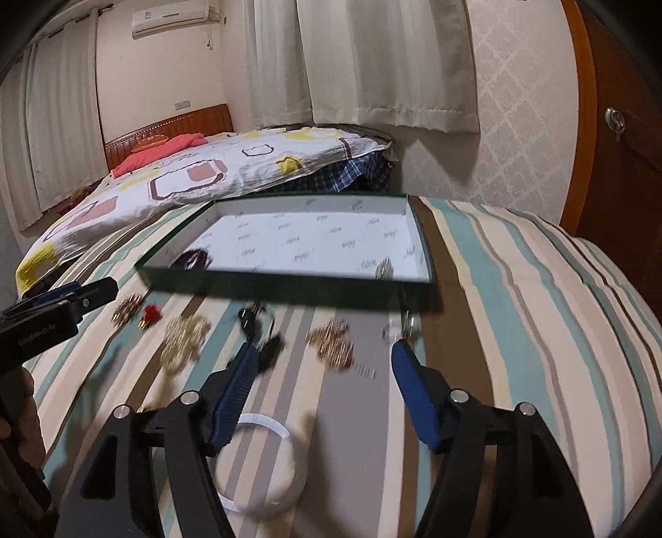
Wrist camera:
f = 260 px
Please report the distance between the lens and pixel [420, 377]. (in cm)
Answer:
approximately 8.5 centimeters
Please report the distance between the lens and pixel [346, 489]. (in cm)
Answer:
approximately 10.7 centimeters
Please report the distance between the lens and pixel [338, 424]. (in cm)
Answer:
approximately 14.1 centimeters
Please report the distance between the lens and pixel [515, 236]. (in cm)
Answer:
approximately 30.0 centimeters
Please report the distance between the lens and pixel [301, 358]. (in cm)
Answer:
approximately 18.4 centimeters
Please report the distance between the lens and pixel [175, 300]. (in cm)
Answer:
approximately 24.9 centimeters
